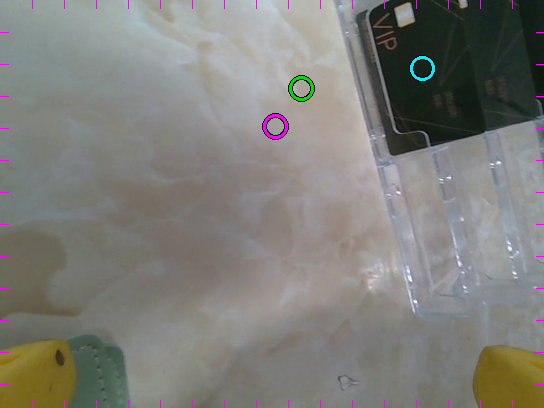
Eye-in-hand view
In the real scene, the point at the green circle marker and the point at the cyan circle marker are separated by 7.6 centimeters, point to point.
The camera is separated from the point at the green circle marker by 20.2 centimeters.
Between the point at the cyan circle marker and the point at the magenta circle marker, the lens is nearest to the point at the magenta circle marker.
